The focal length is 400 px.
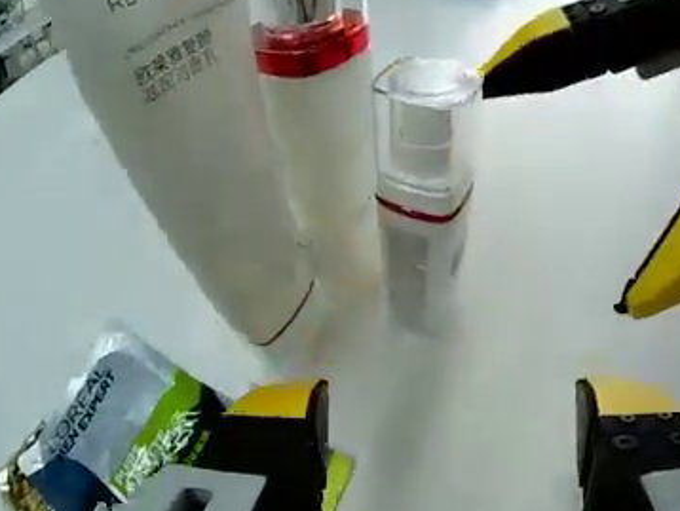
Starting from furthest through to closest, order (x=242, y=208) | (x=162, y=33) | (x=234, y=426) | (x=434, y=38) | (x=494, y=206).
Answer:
1. (x=434, y=38)
2. (x=494, y=206)
3. (x=242, y=208)
4. (x=234, y=426)
5. (x=162, y=33)

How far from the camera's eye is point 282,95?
11.8 centimetres

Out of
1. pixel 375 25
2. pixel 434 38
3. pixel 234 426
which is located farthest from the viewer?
pixel 375 25

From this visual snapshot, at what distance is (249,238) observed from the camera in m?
0.12

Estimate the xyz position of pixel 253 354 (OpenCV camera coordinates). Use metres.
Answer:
(-0.044, 0.048, 0.190)

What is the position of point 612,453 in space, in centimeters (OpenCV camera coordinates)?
(5.4, 4.5, 6.4)

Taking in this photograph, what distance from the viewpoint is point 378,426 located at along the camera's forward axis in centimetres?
16.1

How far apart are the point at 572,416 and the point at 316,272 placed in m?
0.13

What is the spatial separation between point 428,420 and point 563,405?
60 mm

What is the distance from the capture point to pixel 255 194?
0.12m

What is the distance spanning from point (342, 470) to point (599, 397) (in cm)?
10.6

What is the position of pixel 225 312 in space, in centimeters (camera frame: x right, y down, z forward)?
(-4.2, 2.1, 14.2)

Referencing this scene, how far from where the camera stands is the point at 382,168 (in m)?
0.12

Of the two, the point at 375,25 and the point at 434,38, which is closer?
the point at 434,38

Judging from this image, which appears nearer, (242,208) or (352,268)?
(242,208)

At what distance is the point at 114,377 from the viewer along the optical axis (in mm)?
187

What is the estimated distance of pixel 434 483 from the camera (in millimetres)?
142

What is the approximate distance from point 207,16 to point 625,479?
13.4 centimetres

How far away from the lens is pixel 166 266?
0.765 feet

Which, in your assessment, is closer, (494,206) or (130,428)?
(130,428)

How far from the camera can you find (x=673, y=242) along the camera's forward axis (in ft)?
0.20

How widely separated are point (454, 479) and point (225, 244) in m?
0.12

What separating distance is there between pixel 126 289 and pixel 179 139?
0.17 metres
